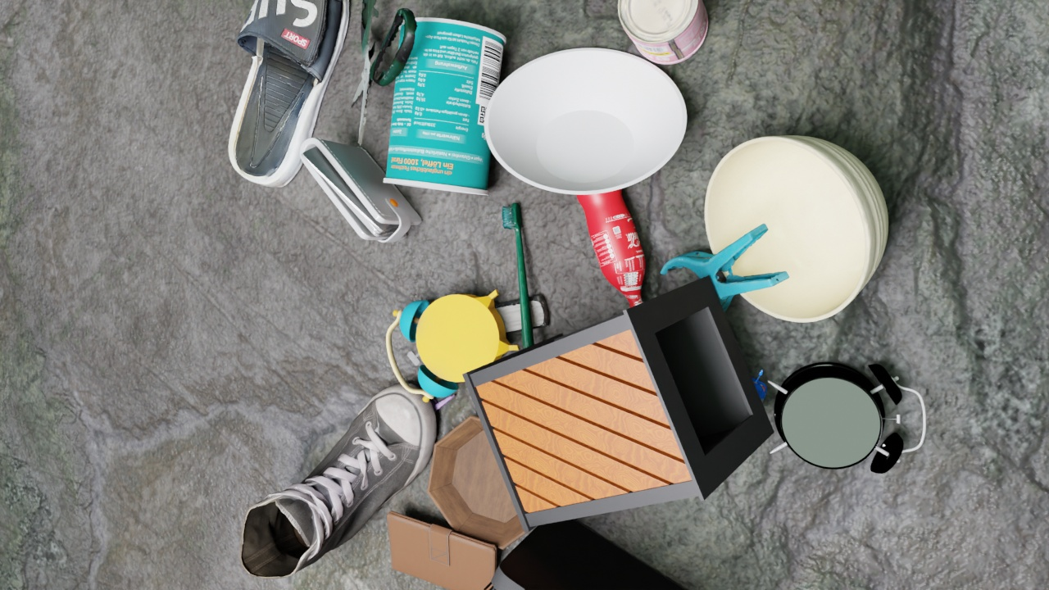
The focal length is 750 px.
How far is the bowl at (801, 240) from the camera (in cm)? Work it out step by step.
Opposite edges: (795, 136), (795, 322)
True size across the view ≈ 15.0 cm
Size in pixels = 322 - 136 = 186 px
Depth = focal length * true size / size in pixels = 750 * 15.0 / 186 = 60.5 cm
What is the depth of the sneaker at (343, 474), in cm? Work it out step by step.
Opposite edges: (248, 571), (430, 405)
True size across the view ≈ 24.9 cm
Size in pixels = sqrt((430 - 248)^2 + (571 - 405)^2) = 246 px
Depth = focal length * true size / size in pixels = 750 * 24.9 / 246 = 75.9 cm
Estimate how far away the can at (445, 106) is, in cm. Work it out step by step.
Opposite edges: (456, 19), (435, 190)
True size across the view ≈ 16.0 cm
Size in pixels = sqrt((456 - 435)^2 + (190 - 19)^2) = 172 px
Depth = focal length * true size / size in pixels = 750 * 16.0 / 172 = 69.8 cm
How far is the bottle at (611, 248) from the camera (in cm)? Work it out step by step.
Opposite edges: (599, 193), (636, 305)
True size across the view ≈ 10.8 cm
Size in pixels = sqrt((636 - 599)^2 + (305 - 193)^2) = 118 px
Depth = focal length * true size / size in pixels = 750 * 10.8 / 118 = 68.6 cm
